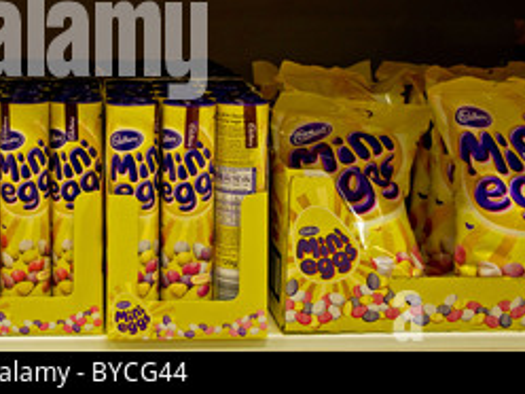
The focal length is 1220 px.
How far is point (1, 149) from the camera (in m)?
0.960
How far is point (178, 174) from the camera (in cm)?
95.3
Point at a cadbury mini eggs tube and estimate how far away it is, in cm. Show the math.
Location: (236, 178)
Edges: (223, 299), (246, 92)
Span in the image = √((246 − 223)² + (299 − 92)²) = 208 px
Real span ≈ 16.2 cm
Depth = focal length × real span / span in the image = 1220 × 16.2 / 208 = 95.0 cm
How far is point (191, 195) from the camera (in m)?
0.955
